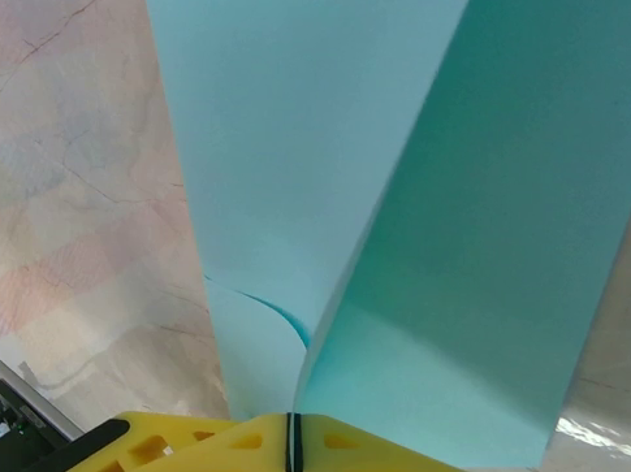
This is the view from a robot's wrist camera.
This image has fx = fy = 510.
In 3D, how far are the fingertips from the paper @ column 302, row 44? It's 2.8 inches.
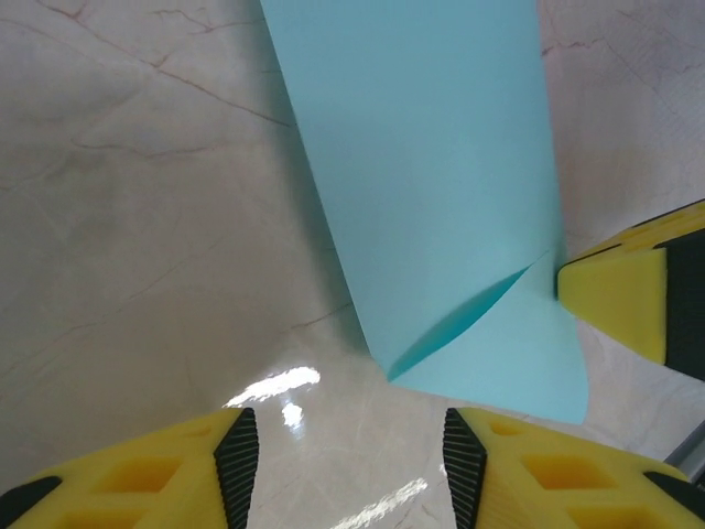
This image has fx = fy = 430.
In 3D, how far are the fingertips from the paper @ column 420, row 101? It's 3.4 inches.
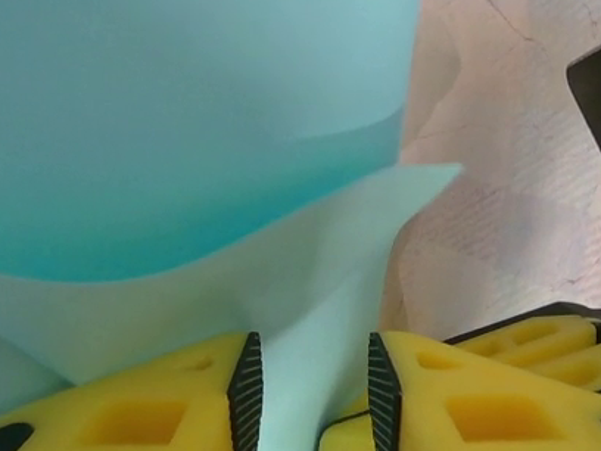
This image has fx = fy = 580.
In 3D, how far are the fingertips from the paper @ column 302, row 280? It's 0.5 inches.
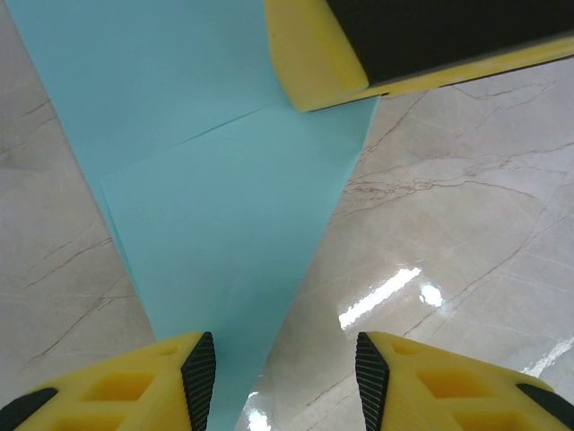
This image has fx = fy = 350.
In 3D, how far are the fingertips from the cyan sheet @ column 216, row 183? It's 2.1 inches.
